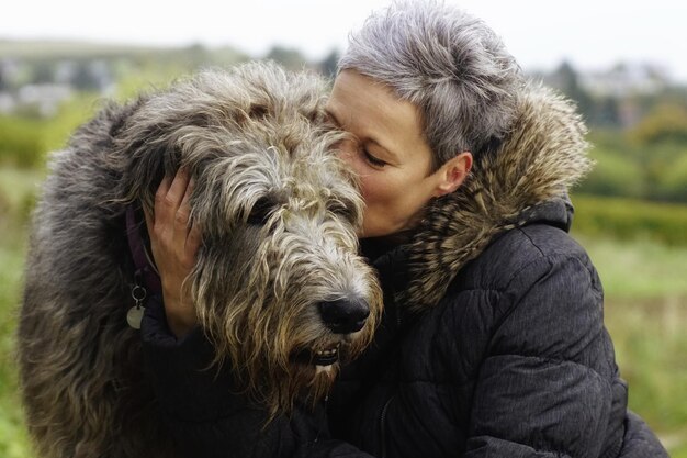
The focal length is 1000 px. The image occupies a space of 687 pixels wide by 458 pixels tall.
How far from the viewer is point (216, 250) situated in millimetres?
3805

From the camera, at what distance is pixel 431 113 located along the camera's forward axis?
12.6 feet

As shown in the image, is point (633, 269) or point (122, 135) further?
point (633, 269)

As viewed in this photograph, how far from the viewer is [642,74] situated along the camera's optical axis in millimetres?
15828

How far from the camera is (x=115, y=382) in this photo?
416 centimetres

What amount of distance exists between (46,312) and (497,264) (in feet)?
6.35

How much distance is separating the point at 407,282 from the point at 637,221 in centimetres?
1234

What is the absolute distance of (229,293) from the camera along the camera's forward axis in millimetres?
3758

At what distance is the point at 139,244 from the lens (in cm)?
397

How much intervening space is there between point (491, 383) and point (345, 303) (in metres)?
0.64

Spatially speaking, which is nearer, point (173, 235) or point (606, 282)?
point (173, 235)

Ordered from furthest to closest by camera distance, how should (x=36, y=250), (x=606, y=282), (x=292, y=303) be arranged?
(x=606, y=282) > (x=36, y=250) > (x=292, y=303)

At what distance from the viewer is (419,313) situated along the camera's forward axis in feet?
13.2

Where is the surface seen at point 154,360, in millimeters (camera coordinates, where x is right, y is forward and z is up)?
(-722, 3799, -502)

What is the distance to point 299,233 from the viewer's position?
12.1 ft

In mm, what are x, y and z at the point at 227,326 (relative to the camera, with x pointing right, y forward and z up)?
(-432, 3721, -365)

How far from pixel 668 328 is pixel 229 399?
8.52m

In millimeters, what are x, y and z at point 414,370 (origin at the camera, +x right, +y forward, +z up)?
(277, 3900, -554)

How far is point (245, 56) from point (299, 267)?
339 inches

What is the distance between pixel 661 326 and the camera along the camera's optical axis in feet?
37.3

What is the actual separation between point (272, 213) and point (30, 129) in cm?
1078

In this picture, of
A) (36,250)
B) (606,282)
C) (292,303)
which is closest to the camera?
(292,303)
